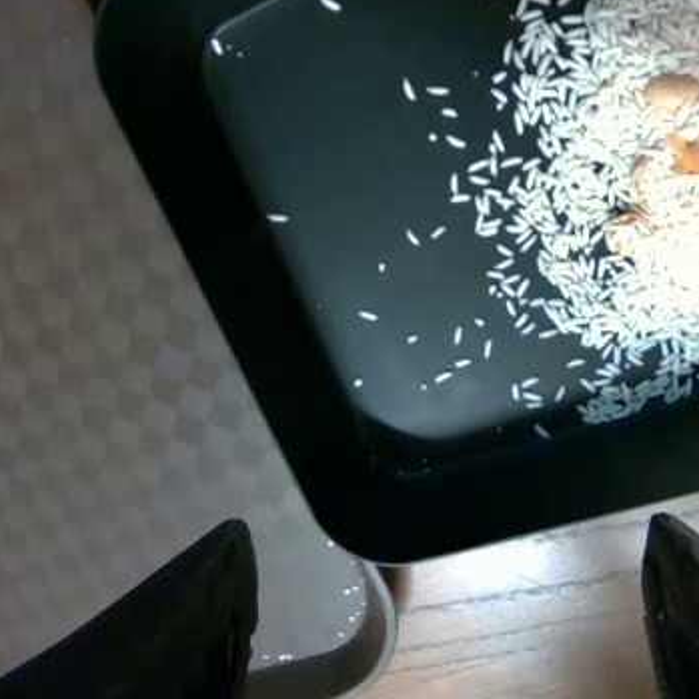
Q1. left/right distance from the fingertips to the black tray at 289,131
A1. 0.049 m left.

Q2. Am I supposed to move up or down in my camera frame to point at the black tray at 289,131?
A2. Up.

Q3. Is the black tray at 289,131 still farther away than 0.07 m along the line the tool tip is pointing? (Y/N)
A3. Y.

